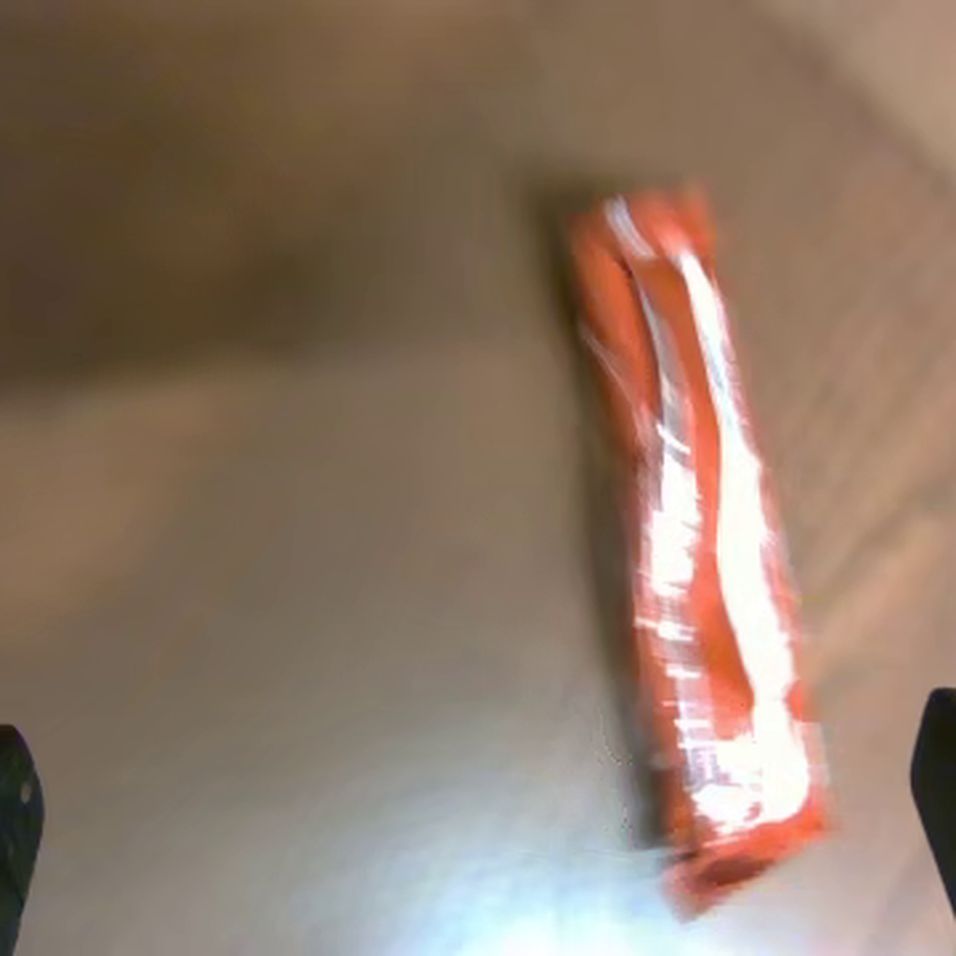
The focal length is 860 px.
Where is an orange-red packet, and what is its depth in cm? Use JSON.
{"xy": [702, 561], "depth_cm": 21.6}
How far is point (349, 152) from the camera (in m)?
0.215
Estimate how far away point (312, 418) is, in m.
0.208
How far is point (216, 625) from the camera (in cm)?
19.9
